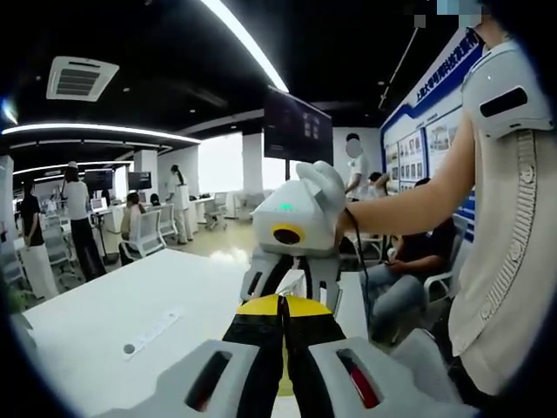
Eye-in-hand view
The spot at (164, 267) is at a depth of 79.9cm.
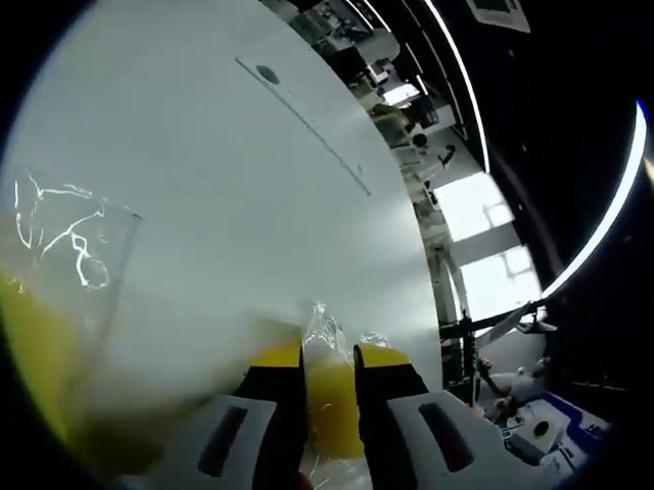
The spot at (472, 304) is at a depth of 365.0cm.
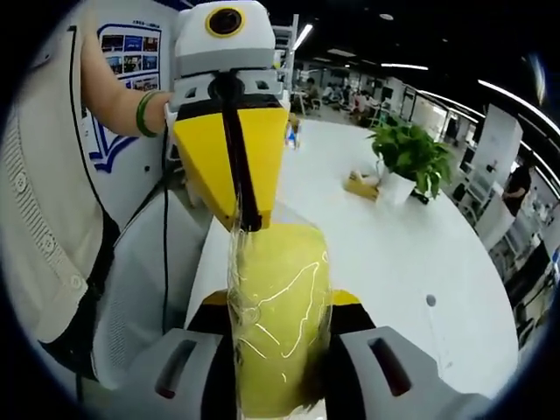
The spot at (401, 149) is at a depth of 51.2cm.
